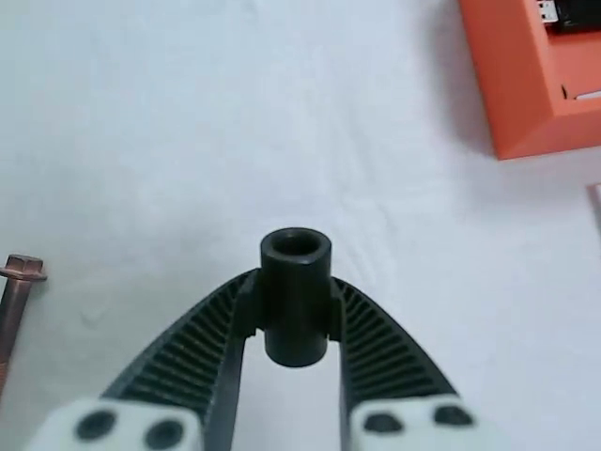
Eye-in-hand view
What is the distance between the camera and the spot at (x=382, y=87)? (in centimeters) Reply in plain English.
Somewhere near 21.5 cm.

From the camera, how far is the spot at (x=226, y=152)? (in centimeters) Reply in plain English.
Roughly 21.0 cm.

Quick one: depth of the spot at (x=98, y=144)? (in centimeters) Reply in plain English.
That's 21.3 cm.

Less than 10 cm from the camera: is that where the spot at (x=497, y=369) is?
Nope

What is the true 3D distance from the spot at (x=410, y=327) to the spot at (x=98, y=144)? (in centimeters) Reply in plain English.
I'd say 17.7 cm.

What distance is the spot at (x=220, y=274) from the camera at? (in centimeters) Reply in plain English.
Looks like 19.9 cm.

